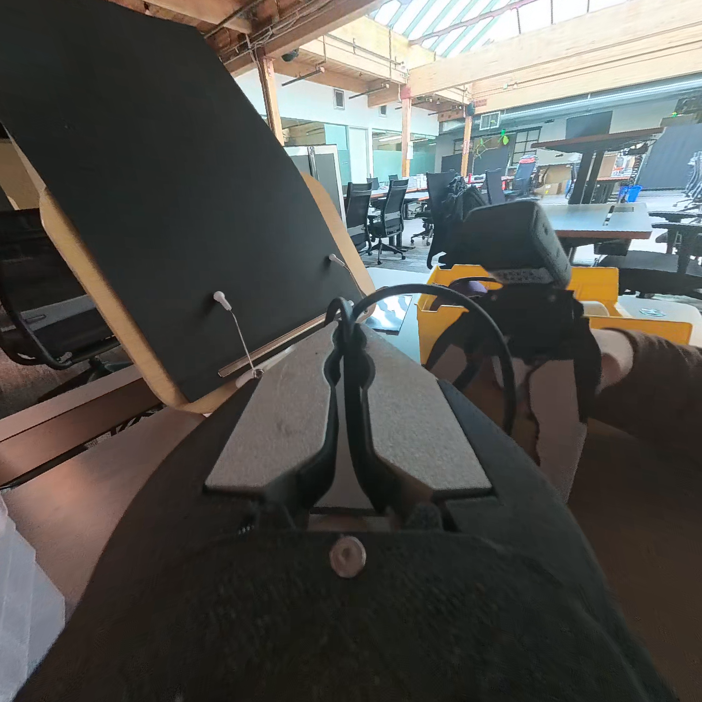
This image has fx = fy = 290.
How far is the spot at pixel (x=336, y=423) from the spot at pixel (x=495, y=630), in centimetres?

around 6.0 cm

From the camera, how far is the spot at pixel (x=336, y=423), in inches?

around 3.7 in

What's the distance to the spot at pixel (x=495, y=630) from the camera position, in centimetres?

around 4.2 cm

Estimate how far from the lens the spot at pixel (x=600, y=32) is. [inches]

around 169.7 in

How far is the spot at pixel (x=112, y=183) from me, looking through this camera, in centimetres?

around 26.2 cm

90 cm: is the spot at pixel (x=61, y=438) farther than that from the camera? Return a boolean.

false

